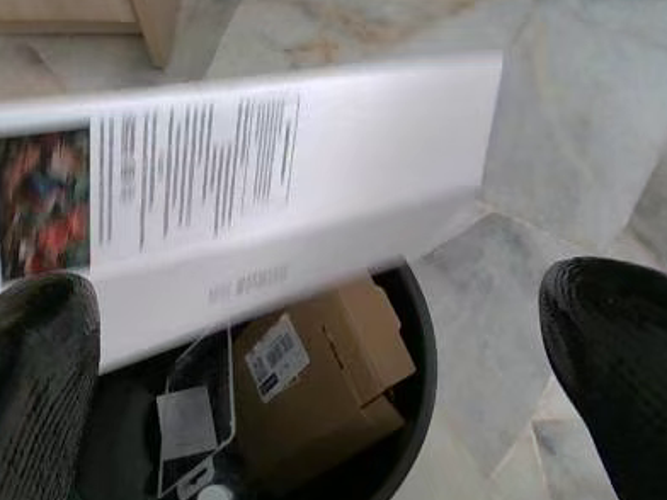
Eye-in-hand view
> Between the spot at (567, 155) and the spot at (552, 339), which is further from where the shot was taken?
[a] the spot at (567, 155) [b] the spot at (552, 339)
[a]
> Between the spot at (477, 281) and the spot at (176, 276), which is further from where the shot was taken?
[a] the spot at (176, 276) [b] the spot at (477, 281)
[b]
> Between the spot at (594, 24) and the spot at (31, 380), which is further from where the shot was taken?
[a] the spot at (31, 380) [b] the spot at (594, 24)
[b]
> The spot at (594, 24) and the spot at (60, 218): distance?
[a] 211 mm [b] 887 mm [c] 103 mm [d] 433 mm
[b]
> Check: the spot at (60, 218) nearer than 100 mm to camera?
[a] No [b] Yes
[a]
